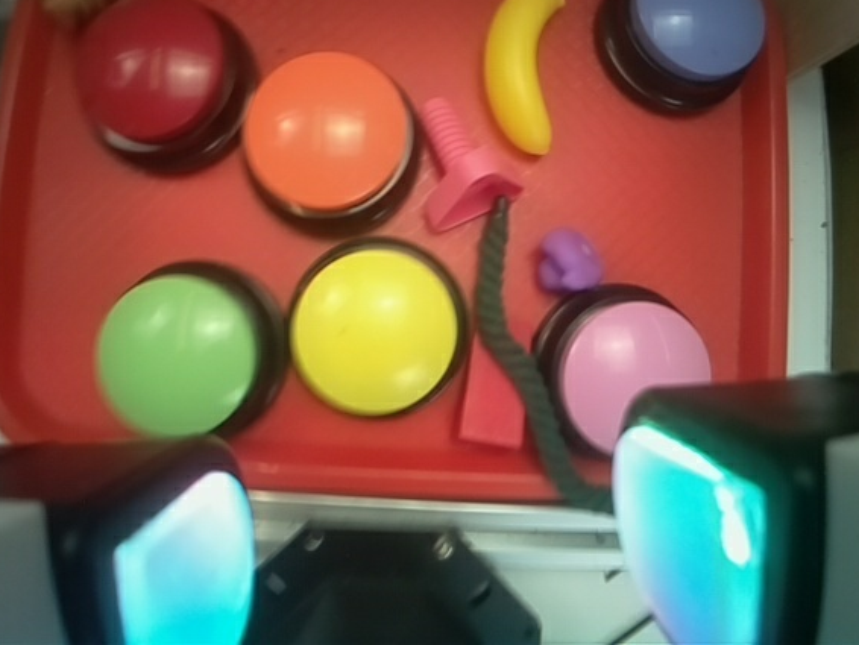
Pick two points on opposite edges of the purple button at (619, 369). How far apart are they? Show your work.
Physical size: about 6.9 cm
Opposite edges: (566, 410), (686, 320)
Apparent size = sqrt((686 - 566)^2 + (410 - 320)^2) = 150 px
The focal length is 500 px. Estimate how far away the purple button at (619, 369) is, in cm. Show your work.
Depth = focal length * physical size / apparent size = 500 * 6.9 / 150 = 23.0 cm
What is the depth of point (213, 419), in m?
0.213
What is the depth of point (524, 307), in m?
0.251
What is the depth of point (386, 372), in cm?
21.8
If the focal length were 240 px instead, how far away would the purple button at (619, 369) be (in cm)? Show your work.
Depth = focal length * physical size / apparent size = 240 * 6.9 / 150 = 11.0 cm
